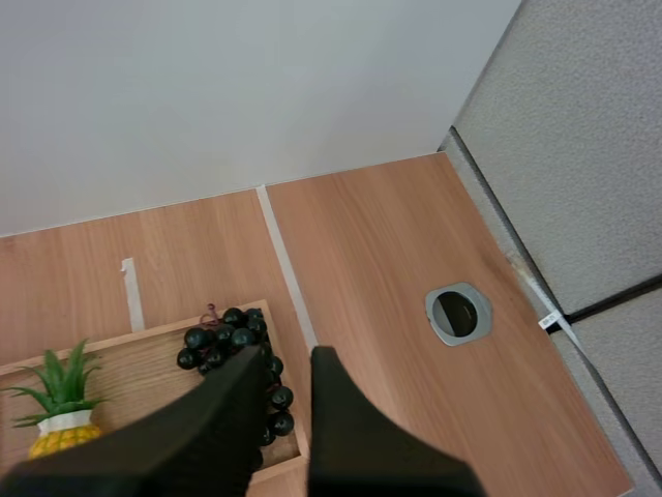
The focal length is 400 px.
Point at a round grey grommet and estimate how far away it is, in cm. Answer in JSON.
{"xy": [458, 311], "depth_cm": 47.7}
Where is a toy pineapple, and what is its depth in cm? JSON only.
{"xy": [65, 425], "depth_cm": 31.3}
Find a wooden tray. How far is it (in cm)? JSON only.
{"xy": [139, 378], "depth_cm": 38.2}
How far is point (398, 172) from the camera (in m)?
0.557
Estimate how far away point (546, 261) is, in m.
0.456
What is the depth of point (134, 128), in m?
0.363
